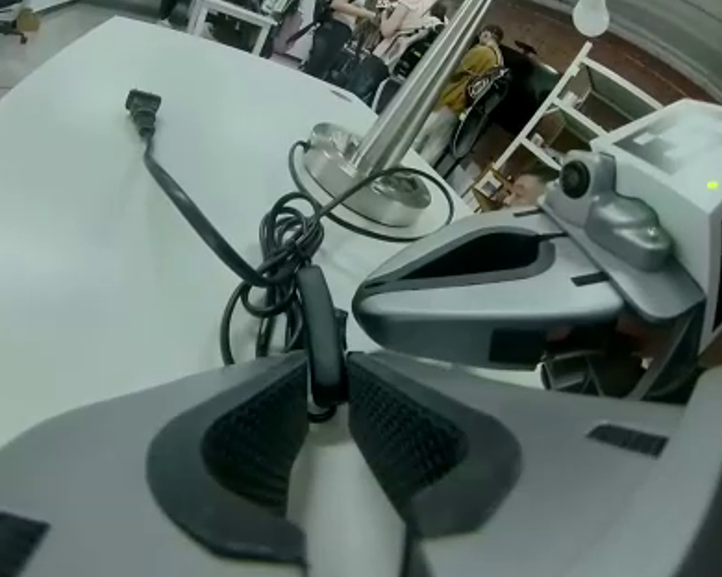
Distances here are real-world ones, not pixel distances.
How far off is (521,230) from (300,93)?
0.46m

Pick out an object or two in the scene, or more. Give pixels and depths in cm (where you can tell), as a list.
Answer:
- desk lamp (419,111): 21.9 cm
- cord (184,204)

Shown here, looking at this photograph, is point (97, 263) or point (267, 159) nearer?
point (97, 263)

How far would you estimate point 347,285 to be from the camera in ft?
0.64

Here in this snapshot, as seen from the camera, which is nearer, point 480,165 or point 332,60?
point 332,60

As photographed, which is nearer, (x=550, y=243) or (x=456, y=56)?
(x=550, y=243)

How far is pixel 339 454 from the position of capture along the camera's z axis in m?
0.13

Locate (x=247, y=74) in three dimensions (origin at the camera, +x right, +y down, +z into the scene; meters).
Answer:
(-0.181, -0.341, 0.338)

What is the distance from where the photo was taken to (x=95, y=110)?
0.13m

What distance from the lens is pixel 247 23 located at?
1.59m

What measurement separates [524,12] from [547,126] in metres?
1.54

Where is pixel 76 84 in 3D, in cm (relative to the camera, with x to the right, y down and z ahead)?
(-25.5, -16.9, 12.7)

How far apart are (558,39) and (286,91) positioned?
344.8cm

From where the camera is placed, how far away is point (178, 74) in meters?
0.23

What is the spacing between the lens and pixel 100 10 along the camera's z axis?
1529mm

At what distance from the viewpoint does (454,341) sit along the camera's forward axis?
0.359ft

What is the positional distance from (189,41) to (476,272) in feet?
1.92

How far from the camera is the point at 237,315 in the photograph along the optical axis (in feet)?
0.44
